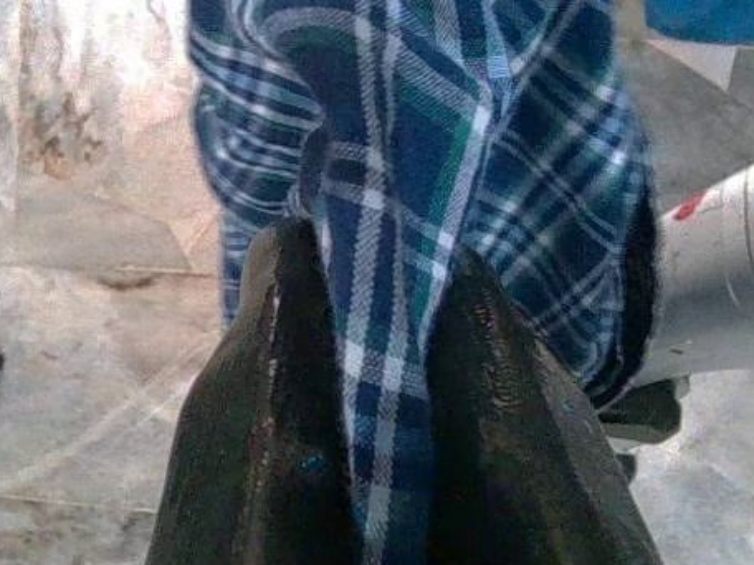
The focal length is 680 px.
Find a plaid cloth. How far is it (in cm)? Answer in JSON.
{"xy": [410, 91], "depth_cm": 6.8}
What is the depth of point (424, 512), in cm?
6.0
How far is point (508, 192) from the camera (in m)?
0.117
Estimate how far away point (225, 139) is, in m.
0.131
